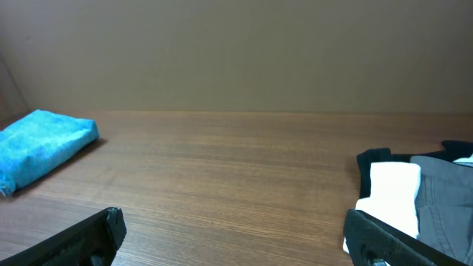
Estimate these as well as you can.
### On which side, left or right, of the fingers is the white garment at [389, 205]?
right

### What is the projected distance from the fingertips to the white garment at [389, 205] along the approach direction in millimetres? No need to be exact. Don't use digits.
one hundred fifty-one millimetres

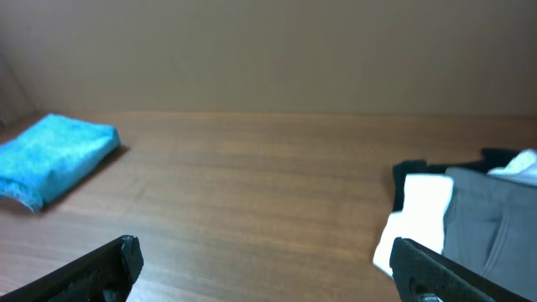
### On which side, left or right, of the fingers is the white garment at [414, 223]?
right

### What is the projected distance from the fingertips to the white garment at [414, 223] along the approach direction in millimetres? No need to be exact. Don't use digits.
one hundred ninety-five millimetres

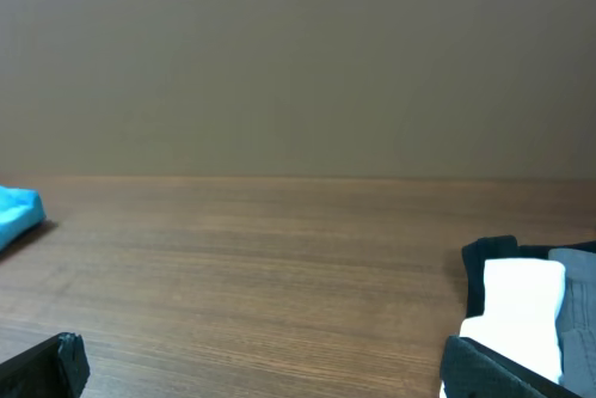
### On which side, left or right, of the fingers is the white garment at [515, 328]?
right

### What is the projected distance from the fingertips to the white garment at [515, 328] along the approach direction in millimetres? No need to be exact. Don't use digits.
one hundred fifty-two millimetres

